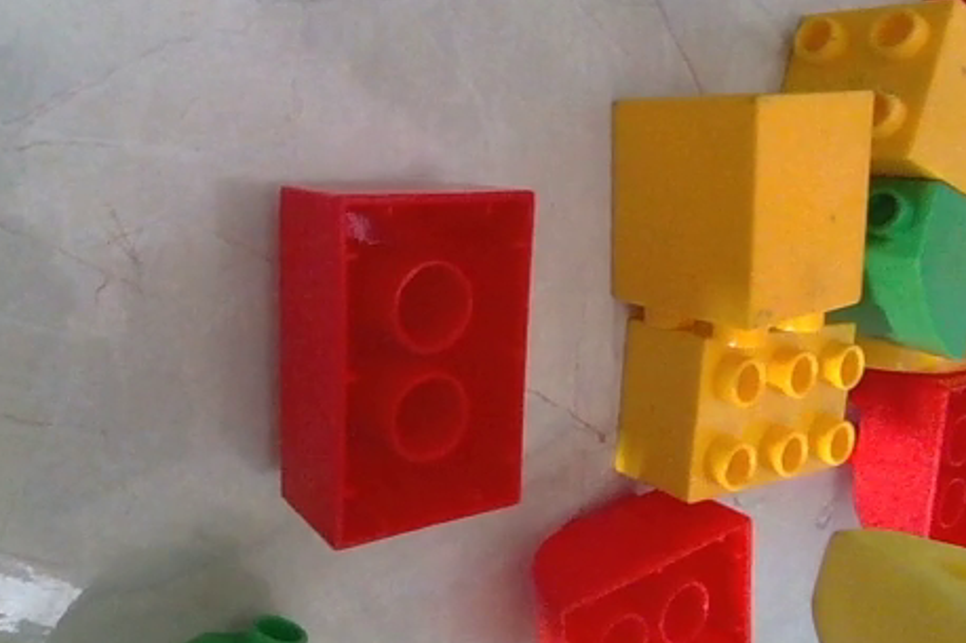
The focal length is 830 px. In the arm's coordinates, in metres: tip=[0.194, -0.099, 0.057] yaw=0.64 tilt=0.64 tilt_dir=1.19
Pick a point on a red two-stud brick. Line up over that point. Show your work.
Red two-stud brick: at (406, 363)
Going straight down, the gripper lands at: (304, 503)
Error right in the picture ≈ 0.015 m
Error up in the picture ≈ 0.019 m
Picture right, in the arm's axes = (cos(yaw), sin(yaw)) = (cos(0.64), sin(0.64)) = (0.802, 0.597)
Picture up, in the arm's axes = (-sin(yaw), cos(yaw)) = (-0.597, 0.802)
Move = error right × picture right + error up × picture up = 0.015 × (0.802, 0.597) + 0.019 × (-0.597, 0.802) = (0.001, 0.024) m
New position = tip + move = (0.194, -0.099) + (0.001, 0.024) = (0.195, -0.075) m
Distance to move = √(0.001² + 0.024²) = 0.024 m
Lined up already (within 0.02 m)? 0.024 ≥ 0.02, so no
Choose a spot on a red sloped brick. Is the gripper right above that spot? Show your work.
Red sloped brick: at (642, 620)
Going straight down, the gripper lands at: (304, 503)
Error right in the picture ≈ 0.064 m
Error up in the picture ≈ -0.035 m
Picture right, in the arm's axes = (cos(yaw), sin(yaw)) = (cos(0.64), sin(0.64)) = (0.802, 0.597)
Picture up, in the arm's axes = (-sin(yaw), cos(yaw)) = (-0.597, 0.802)
Move = error right × picture right + error up × picture up = 0.064 × (0.802, 0.597) + (-0.035) × (-0.597, 0.802) = (0.072, 0.010) m
New position = tip + move = (0.194, -0.099) + (0.072, 0.010) = (0.266, -0.089) m
Distance to move = √(0.072² + 0.010²) = 0.073 m
Lined up (within 0.02 m)? 0.073 ≥ 0.02, so no
